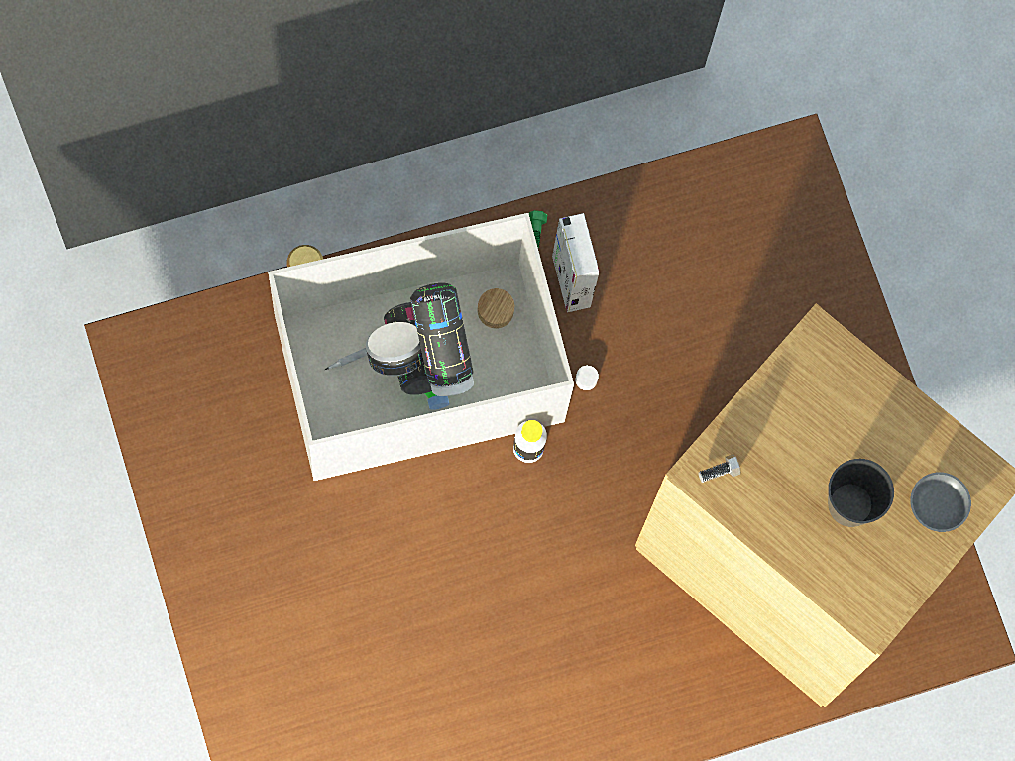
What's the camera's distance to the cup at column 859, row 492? 355 centimetres
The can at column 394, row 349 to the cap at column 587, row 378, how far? 33 centimetres
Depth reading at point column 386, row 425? 380 centimetres
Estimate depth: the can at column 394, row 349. 387 centimetres
